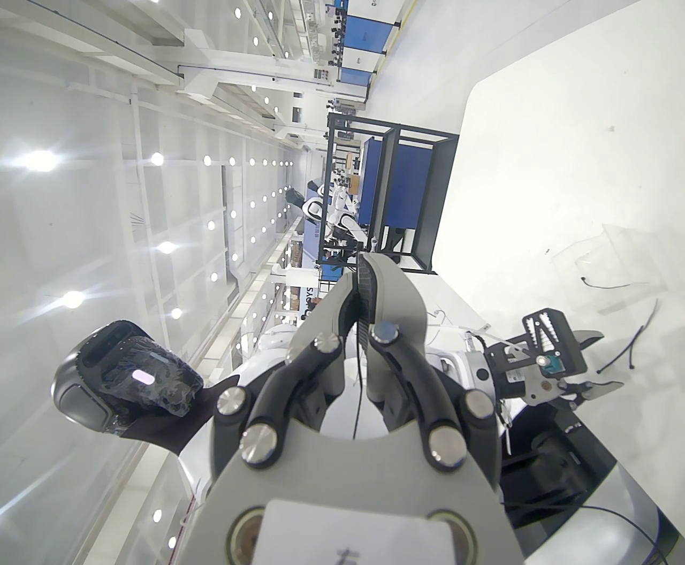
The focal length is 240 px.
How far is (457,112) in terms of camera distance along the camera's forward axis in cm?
206.9

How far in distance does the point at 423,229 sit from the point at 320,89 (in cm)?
410.2

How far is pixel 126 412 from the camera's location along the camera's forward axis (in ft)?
1.458

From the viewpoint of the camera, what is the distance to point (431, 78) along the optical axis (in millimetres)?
2711

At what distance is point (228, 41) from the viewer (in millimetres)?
4081

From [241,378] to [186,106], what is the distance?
4861mm

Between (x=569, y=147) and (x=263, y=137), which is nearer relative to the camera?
(x=569, y=147)

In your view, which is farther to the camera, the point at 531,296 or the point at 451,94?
the point at 451,94

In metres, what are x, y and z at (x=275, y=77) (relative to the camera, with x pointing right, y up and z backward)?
(-1.435, 3.089, -3.948)

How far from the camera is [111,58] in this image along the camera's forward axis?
2.422m

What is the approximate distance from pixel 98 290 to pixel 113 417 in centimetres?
328.0

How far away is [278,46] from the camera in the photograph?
499.5cm

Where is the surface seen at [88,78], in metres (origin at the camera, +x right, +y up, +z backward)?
(-2.782, 1.885, -2.396)

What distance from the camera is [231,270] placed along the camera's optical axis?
5.100m

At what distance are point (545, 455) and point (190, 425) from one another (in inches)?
39.99

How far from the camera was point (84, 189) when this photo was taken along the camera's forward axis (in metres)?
2.431

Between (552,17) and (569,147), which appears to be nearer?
(569,147)
